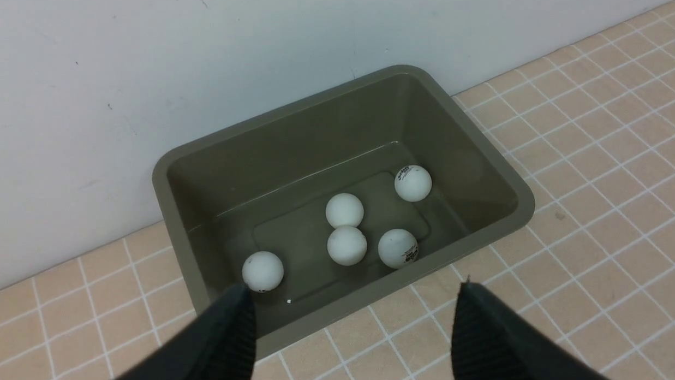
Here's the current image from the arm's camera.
depth of the spot at column 634, row 214 Answer: 537 millimeters, roughly.
What is the distance between the camera and the box at column 515, row 211? Answer: It's about 436 millimeters away.
What's the spatial distance between the box at column 515, row 211 and the spot at column 172, row 202? Answer: Roughly 309 millimeters in a straight line.
Find the distance between the spot at column 311, row 358 and the camera. Answer: Looks like 460 millimeters.
Depth reading at the spot at column 278, row 76? Answer: It's about 478 millimeters away.
Would you say the spot at column 61, row 145 or the spot at column 126, row 241 is farther from the camera? Answer: I think the spot at column 126, row 241.
Check: the spot at column 172, row 202 nearer than 200 millimeters to camera? Answer: no
